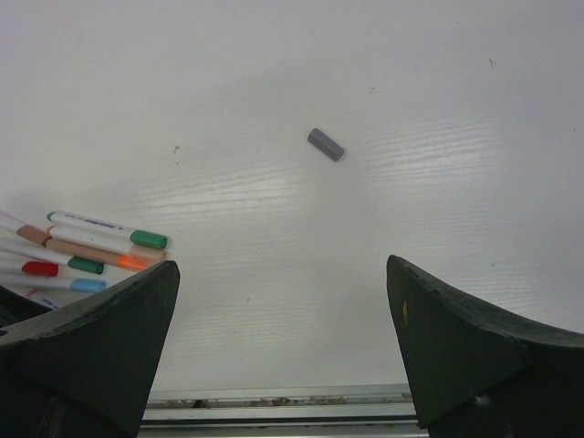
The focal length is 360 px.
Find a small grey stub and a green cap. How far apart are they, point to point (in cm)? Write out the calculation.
Small grey stub: at (319, 139), depth ≈ 29.2 cm
Green cap: at (142, 237), depth ≈ 31.9 cm
Difference in the image plane ≈ 17.5 cm
Depth difference = 31.9 - 29.2 = 2.7 cm
Distance = sqrt(difference in the image plane^2 + depth difference^2) = sqrt(17.5^2 + 2.7^2) = 17.7 cm
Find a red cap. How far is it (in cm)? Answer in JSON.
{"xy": [33, 268], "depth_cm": 34.5}
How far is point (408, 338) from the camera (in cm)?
12.2
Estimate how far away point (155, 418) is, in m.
0.337
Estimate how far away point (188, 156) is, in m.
0.321
